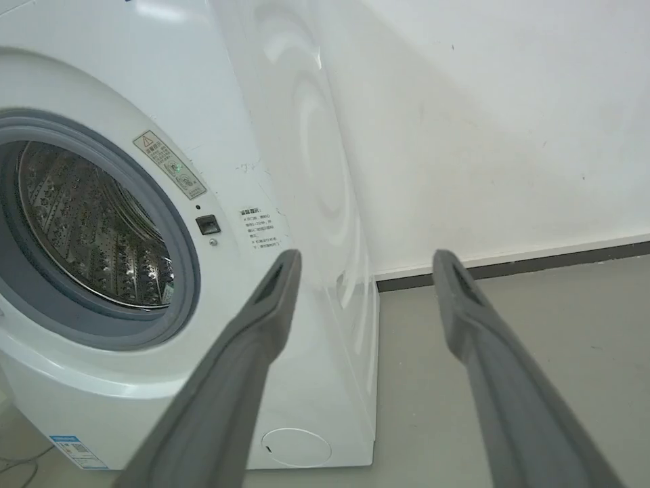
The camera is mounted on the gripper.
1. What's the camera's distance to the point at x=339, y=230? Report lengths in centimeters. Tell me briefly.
Close to 59.8 cm.
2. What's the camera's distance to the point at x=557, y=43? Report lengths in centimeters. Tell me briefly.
Close to 64.5 cm.
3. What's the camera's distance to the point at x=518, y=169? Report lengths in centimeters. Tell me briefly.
Close to 76.6 cm.
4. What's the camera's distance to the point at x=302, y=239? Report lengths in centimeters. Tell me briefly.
Close to 38.7 cm.
